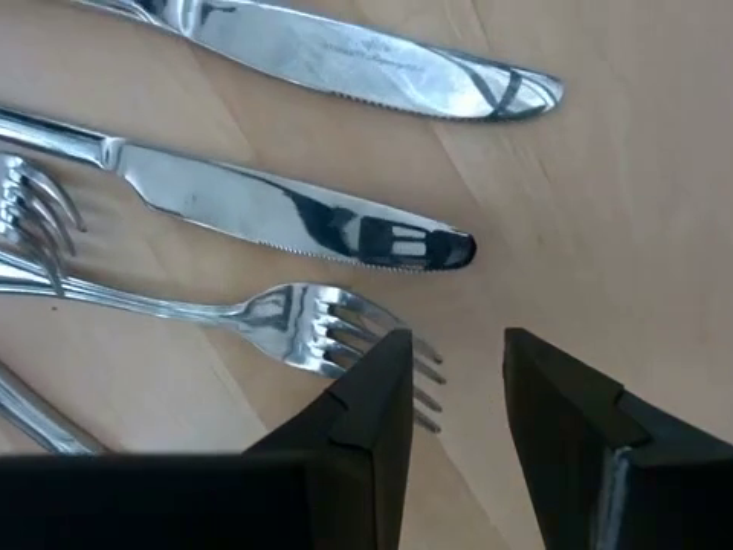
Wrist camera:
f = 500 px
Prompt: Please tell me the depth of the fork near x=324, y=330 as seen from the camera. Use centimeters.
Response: 15.2 centimeters

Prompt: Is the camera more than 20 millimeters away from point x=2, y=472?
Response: yes

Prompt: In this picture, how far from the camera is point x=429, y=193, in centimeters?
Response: 14.0 centimeters

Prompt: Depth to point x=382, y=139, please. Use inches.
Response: 5.6 inches

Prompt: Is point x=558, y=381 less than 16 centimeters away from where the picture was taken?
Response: yes

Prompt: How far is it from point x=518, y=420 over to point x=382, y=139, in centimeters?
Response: 8.6 centimeters

